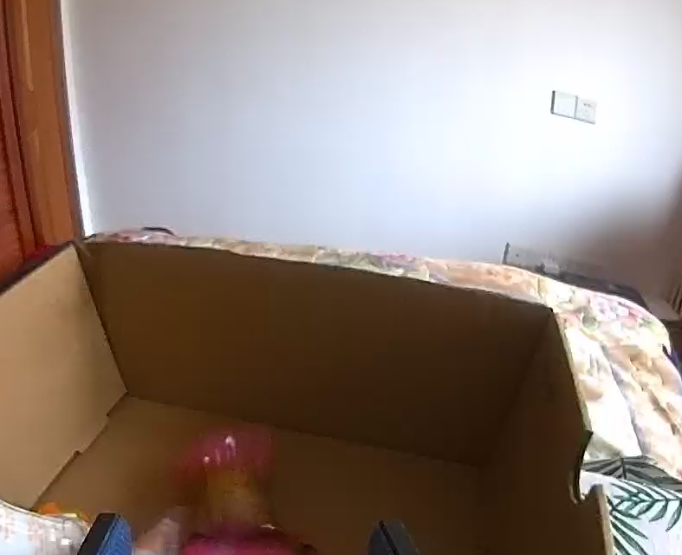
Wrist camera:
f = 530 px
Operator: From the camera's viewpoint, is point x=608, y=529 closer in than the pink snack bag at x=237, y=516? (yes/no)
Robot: yes
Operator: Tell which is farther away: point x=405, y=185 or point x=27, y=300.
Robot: It's point x=405, y=185.
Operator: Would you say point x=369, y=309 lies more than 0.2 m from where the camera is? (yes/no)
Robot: yes
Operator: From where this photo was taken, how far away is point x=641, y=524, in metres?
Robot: Around 0.290 m.
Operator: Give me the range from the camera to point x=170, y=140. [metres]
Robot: About 1.986 m.
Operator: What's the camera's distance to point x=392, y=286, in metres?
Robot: Looks like 0.293 m.
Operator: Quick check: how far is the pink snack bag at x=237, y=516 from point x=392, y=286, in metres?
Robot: 0.148 m
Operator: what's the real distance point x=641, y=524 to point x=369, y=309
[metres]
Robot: Roughly 0.234 m.
